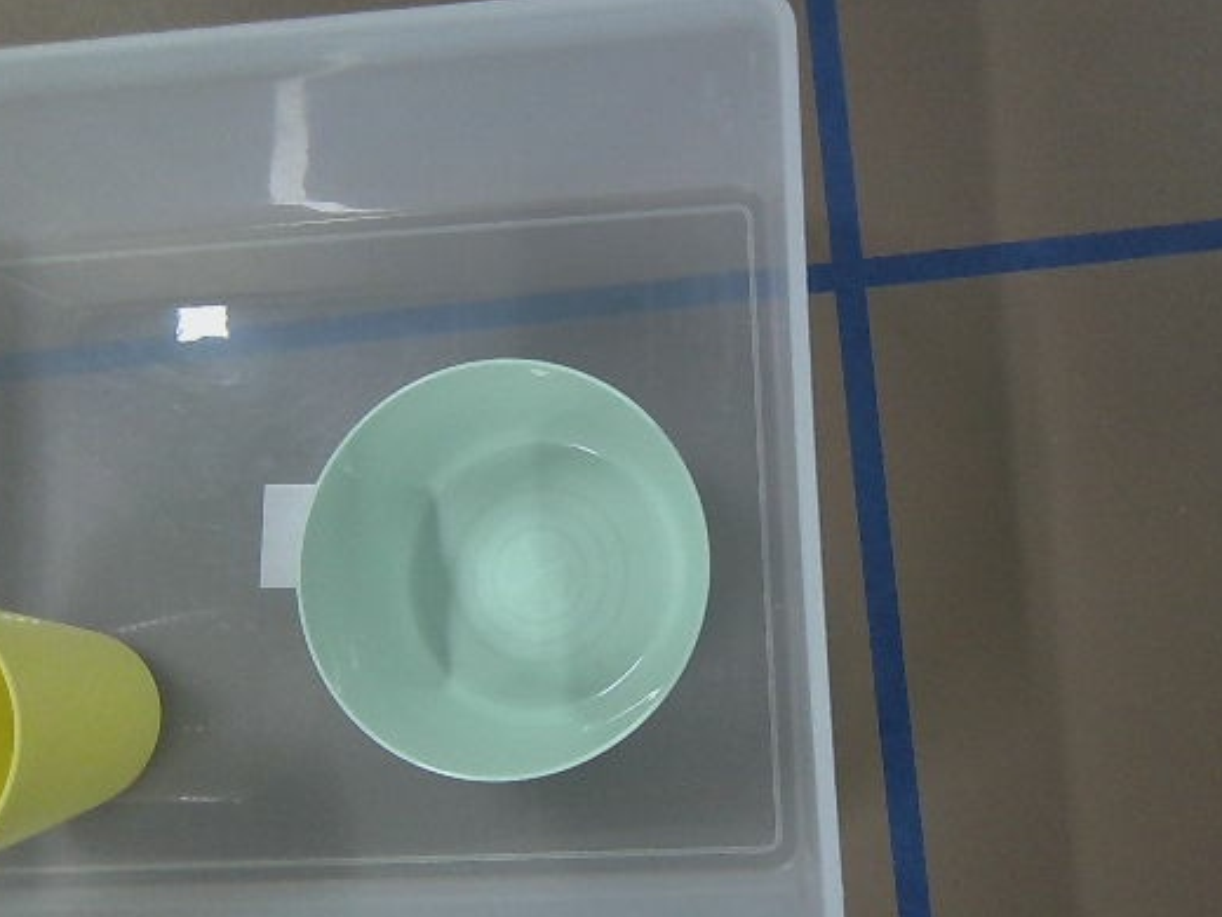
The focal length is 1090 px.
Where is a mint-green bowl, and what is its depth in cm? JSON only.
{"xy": [501, 591], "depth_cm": 35.2}
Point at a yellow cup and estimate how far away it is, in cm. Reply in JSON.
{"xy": [64, 704], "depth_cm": 29.7}
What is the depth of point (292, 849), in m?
0.350
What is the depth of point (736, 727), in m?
0.342
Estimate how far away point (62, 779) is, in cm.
29.6
